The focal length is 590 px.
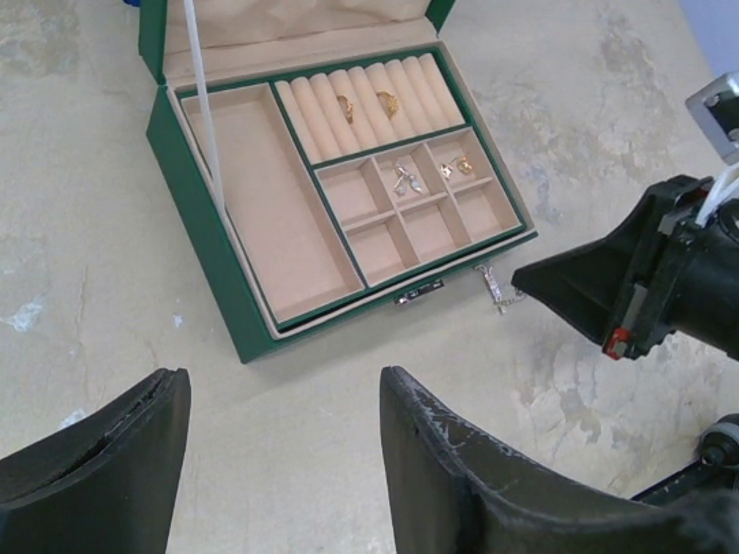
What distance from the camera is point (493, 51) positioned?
0.573 metres

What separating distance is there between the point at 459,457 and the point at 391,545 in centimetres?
33.3

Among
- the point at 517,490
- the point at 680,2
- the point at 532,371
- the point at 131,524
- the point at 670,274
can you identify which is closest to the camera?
the point at 517,490

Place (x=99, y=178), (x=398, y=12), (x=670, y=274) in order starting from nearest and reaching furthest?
1. (x=670, y=274)
2. (x=99, y=178)
3. (x=398, y=12)

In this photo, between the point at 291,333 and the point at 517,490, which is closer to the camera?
the point at 517,490

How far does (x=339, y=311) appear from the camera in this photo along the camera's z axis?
347 mm

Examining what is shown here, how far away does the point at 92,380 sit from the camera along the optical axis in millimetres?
327

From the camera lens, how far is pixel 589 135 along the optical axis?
602 millimetres

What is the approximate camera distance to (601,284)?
0.373 meters

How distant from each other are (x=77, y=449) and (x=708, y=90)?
0.323m

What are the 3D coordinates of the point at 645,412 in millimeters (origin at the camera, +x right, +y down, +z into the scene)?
(236, 117, 528)

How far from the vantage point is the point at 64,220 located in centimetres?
34.5

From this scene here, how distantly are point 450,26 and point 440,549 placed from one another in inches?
21.58

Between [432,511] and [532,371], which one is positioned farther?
[532,371]

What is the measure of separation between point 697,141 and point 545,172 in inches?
9.67

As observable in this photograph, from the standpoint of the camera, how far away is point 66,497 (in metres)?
0.069

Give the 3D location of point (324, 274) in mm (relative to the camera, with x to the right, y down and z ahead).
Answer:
(-29, -1, 368)

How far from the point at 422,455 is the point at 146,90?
0.377 meters

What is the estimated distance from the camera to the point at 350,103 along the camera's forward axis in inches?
15.85

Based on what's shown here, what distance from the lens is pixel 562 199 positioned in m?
0.555

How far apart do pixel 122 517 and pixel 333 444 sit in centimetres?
30.5

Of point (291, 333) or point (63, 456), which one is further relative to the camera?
point (291, 333)

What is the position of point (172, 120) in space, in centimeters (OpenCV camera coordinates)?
(-11.8, -9.4, 34.2)
